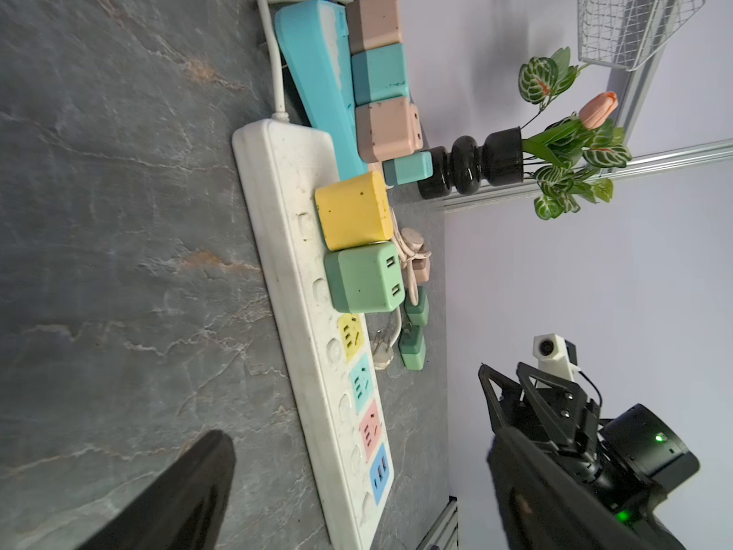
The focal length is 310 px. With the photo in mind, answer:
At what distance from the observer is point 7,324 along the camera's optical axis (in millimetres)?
95

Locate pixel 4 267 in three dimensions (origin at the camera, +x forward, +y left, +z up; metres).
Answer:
(0.095, 0.116, 0.002)

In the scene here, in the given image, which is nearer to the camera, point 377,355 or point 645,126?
point 377,355

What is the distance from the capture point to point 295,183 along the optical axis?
187mm

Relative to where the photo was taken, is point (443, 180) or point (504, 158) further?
point (443, 180)

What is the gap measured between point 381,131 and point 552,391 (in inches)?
11.89

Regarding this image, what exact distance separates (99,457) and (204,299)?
0.233 feet

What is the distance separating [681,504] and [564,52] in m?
0.768

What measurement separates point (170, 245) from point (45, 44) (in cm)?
7.9

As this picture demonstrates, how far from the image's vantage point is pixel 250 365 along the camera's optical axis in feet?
0.604

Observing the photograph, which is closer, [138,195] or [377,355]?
[138,195]

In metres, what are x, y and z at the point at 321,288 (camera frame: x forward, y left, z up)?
(0.204, 0.030, -0.009)

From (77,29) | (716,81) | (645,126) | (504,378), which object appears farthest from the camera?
(645,126)

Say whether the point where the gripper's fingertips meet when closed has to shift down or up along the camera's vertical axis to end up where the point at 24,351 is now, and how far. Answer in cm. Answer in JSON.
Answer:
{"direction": "up", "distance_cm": 2.6}

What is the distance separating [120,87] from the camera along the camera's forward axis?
5.06 inches

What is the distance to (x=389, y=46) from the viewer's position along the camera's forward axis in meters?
0.254

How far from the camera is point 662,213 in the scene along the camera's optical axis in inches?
28.08

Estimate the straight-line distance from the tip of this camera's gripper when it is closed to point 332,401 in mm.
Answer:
123

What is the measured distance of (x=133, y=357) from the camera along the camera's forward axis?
12.7cm

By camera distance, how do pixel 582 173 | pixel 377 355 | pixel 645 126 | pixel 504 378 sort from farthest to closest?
pixel 645 126 > pixel 582 173 > pixel 504 378 > pixel 377 355

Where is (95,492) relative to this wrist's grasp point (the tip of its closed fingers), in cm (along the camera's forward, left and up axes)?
(1.7, 9.8, -2.7)

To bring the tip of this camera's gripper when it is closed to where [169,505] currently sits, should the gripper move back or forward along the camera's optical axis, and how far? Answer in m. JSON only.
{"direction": "back", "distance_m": 0.026}

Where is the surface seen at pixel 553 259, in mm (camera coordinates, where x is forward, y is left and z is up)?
(757, -446, 35)

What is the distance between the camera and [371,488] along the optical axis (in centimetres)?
25.8

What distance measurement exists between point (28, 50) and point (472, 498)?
33.61 inches

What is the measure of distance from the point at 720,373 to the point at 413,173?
74.2 centimetres

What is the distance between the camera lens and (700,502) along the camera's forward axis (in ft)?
1.908
